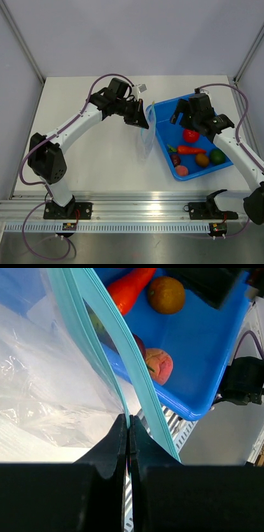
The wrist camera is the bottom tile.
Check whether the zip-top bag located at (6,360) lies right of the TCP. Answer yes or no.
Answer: no
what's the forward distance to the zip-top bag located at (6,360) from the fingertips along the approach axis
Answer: about 12.5 centimetres
